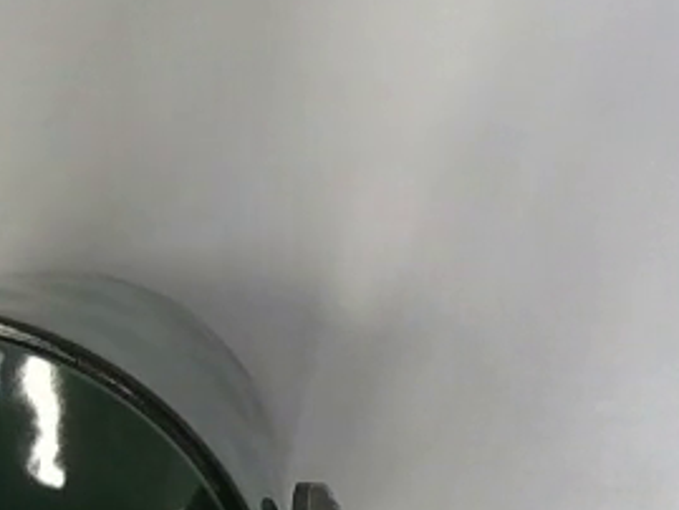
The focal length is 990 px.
How far away does point (61,167) sit from the point where this was shot in cm? Round it. Say it as you would aloud. Twenty-one centimetres
Estimate the camera's range to point (662,379). (Unit: cm) Round it. Say it as you would aloud. Nineteen centimetres
Can you tell how far point (203,165) is from the camera in cm? Round it. Say it as you would aloud. Twenty centimetres
Estimate the real-world distance between point (122,127) and point (453,266). (Unit: cm) Round it. Say it as you would aloud. Seven centimetres
Let me check the distance from point (203,165) to point (662,379). (Unit: cm) Round it. Say it as you would aloud. Ten centimetres
i need the depth for point (453,266)
(Unit: cm) Round it. Say it as you would aloud. Twenty centimetres
i need the depth for point (283,379)
(Unit: cm) Round it. Say it as you would aloud. Twenty centimetres
